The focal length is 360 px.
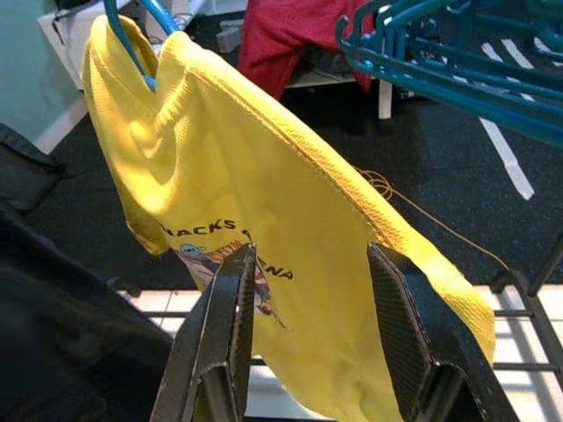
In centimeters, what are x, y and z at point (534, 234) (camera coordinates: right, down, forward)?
(70.7, 8.1, 97.0)

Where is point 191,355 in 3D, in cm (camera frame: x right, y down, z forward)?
(-1.8, 3.0, 6.9)

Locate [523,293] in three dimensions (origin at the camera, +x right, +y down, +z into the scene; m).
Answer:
(0.539, 0.195, 0.771)

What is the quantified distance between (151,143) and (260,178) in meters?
0.090

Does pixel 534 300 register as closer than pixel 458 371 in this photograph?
No

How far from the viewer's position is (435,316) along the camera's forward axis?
7.4 centimetres

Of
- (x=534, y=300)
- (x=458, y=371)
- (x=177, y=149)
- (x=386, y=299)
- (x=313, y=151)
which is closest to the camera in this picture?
(x=458, y=371)

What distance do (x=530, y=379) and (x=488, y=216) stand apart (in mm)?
461

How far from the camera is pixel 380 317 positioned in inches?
3.80

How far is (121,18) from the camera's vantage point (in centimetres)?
19.2

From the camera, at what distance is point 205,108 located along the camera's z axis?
156 millimetres

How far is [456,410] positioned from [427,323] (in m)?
0.016

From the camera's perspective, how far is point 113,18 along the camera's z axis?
18.3 centimetres

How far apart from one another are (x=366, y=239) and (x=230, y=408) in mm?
78

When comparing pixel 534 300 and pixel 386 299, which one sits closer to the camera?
pixel 386 299

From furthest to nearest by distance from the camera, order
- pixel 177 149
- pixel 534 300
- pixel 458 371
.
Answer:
pixel 534 300
pixel 177 149
pixel 458 371

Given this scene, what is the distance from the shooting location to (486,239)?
98.6 cm

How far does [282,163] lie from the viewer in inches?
5.41

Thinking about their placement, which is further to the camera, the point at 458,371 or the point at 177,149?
the point at 177,149

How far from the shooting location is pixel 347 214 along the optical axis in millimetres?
127

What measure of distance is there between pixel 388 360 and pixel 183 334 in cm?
5.1

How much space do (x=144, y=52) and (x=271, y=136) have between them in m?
0.123

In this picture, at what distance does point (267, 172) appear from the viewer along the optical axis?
150mm
